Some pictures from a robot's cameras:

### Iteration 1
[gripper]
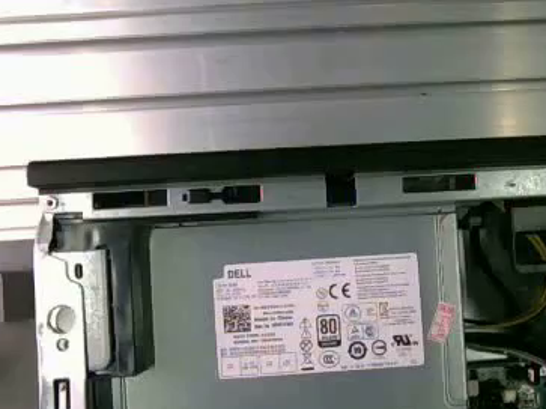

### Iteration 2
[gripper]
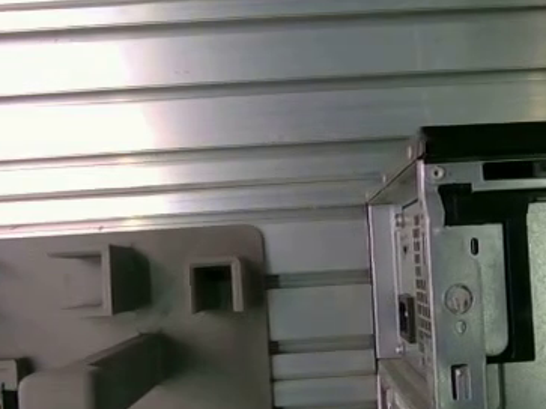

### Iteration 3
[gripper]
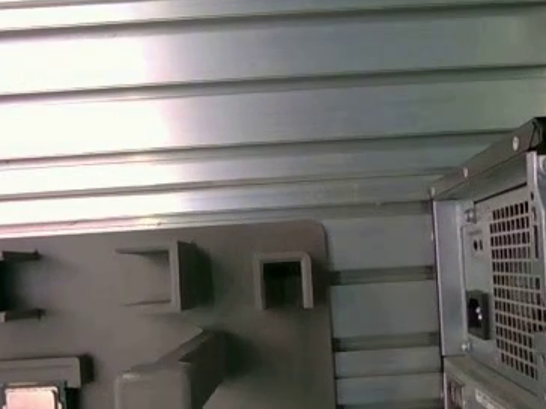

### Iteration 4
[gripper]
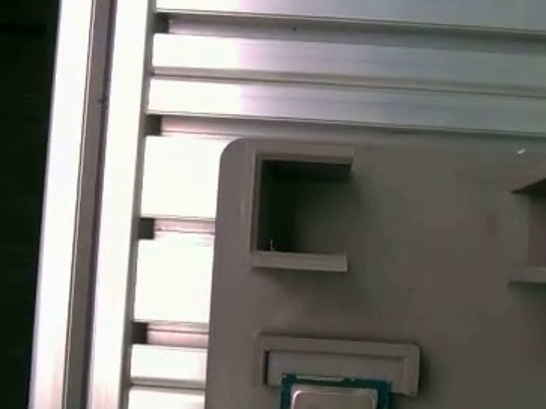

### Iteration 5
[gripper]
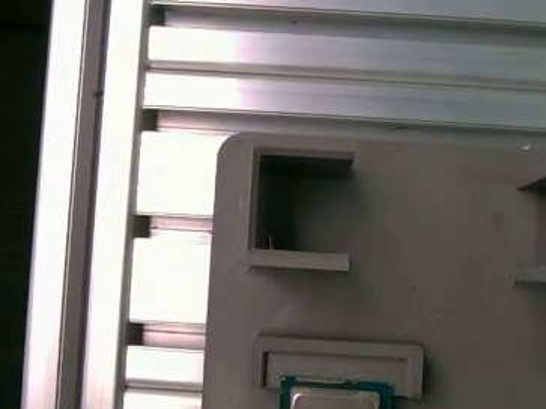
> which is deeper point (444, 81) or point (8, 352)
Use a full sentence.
Out of point (444, 81) and point (8, 352), the one further from the camera is point (8, 352).
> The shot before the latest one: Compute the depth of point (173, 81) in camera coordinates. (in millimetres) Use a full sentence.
The distance between the lens and point (173, 81) is 237 mm.
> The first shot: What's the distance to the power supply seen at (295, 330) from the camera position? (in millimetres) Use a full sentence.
Measured from the camera, the power supply seen at (295, 330) is 220 mm away.
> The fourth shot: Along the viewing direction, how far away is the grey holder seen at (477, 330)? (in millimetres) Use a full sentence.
The grey holder seen at (477, 330) sits 211 mm from the camera.
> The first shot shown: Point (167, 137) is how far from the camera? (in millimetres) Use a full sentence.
In camera coordinates, point (167, 137) has a depth of 392 mm.
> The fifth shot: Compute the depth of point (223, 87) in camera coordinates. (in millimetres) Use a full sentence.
By my estimate, point (223, 87) is 228 mm from the camera.
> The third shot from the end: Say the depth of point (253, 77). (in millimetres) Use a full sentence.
The image puts point (253, 77) at a depth of 371 mm.
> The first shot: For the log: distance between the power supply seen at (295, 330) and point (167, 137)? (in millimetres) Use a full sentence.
The power supply seen at (295, 330) and point (167, 137) are 208 mm apart.
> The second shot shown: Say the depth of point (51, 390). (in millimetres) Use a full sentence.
Looking through the camera, point (51, 390) is about 216 mm away.
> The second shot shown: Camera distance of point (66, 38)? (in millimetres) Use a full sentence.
Point (66, 38) appears at a camera distance of 384 mm.
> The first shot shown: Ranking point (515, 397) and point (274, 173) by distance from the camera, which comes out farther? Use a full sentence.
Of point (515, 397) and point (274, 173), the one sitting further away is point (515, 397).
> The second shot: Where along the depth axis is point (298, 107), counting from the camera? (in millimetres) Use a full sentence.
By my estimate, point (298, 107) is 371 mm from the camera.
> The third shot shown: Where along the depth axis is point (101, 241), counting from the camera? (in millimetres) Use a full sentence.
By my estimate, point (101, 241) is 360 mm from the camera.
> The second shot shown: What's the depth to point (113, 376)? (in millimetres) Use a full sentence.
Point (113, 376) appears at a camera distance of 253 mm.
